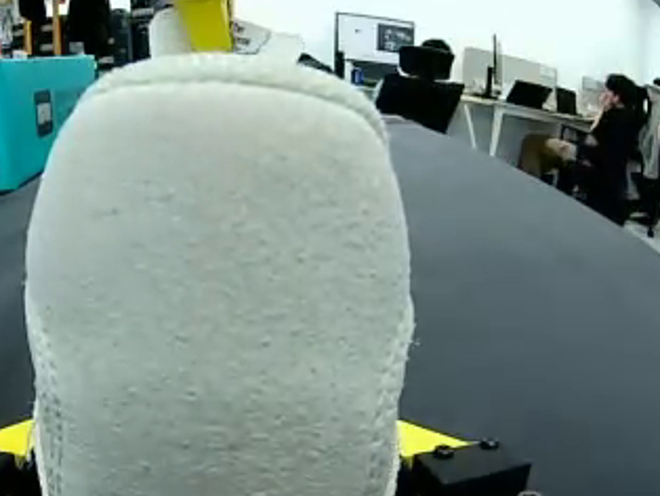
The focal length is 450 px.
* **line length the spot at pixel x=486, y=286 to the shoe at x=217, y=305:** 0.251 m.
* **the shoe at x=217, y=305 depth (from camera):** 0.048 m.
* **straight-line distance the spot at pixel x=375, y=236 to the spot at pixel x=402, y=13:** 3.437 m.
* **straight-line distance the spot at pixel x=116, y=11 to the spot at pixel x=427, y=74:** 1.804 m.
